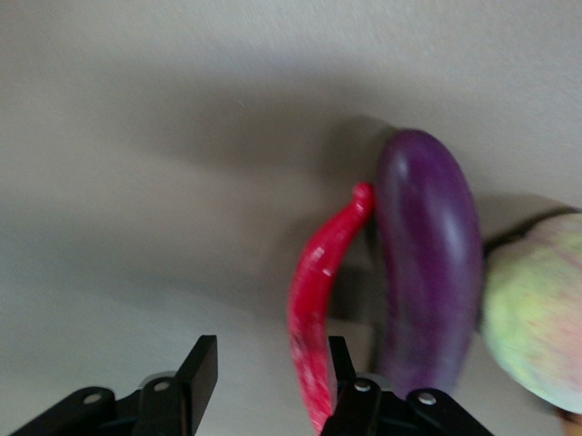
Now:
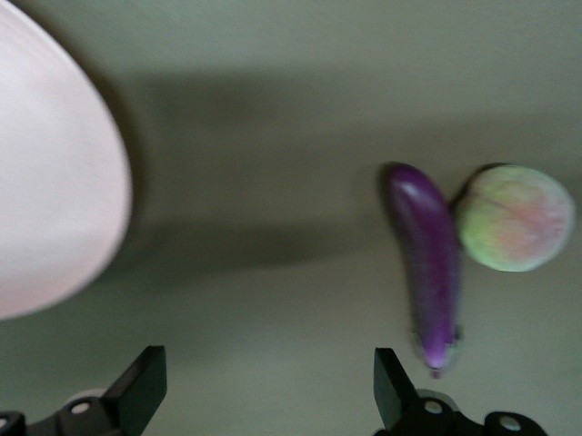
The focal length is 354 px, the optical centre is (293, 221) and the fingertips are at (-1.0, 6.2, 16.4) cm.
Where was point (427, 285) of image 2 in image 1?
[399, 360]
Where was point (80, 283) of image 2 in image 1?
out of view
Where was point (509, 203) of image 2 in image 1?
out of view
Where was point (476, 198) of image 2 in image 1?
[540, 246]
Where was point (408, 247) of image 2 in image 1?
[384, 284]
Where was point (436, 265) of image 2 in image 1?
[425, 334]
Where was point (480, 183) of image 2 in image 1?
[553, 228]
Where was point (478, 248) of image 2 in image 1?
[512, 334]
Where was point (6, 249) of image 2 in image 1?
out of view
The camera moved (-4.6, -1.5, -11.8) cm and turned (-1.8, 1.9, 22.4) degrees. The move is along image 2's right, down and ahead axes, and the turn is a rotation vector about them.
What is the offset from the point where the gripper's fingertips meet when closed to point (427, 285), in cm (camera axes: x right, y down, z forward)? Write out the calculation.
In image 1: (399, 360)
Lens distortion: small
With the camera's turn undone = (399, 360) rotated by (1.8, -1.9, -22.4) degrees = (427, 299)
Parallax in y = 299 - 285 = 14 px
Pixels from centre = 299 - 221 = 78 px
Depth = (focal length · move down - pixels from centre · move ahead) / parallax = (354 · (-1.5) - 78 · (-11.8)) / 14 = (-531 - (-920.4)) / 14 = 389.4 / 14 = 27.8 cm
Right of the camera = (x - centre x) · depth / focal length = (427 - 293) · 27.8 / 354 = 10.5 cm
Down from the camera = (y - centre y) · depth / focal length = (285 - 221) · 27.8 / 354 = 5.0 cm
From the fingertips = (right, down, depth) - fingertips = (10.5, 5.0, 27.8) - (-1.0, 6.2, 16.4) = (11.5, -1.2, 11.4) cm
Is that point where the fingertips would close? no
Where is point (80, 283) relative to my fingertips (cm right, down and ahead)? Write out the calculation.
In image 1: out of view, so can't triangulate
Estimated depth ≈ 22.5 cm
Right of the camera ≈ -13.7 cm
Down from the camera ≈ 4.0 cm
From the fingertips = (right, down, depth) - fingertips = (-13.7, 4.0, 22.5) - (-1.0, 6.2, 16.4) = (-12.7, -2.2, 6.1) cm
Is that point where the fingertips would close? no
